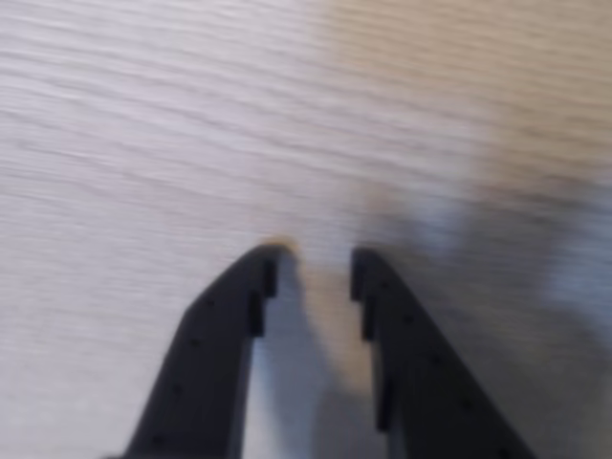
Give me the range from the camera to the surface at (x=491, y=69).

3.9 inches.

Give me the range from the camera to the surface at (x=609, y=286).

4.5 inches.

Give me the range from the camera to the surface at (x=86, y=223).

4.5 inches.

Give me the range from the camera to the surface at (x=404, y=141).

4.2 inches.

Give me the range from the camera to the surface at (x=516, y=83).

4.0 inches.

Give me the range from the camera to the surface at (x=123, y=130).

4.2 inches.

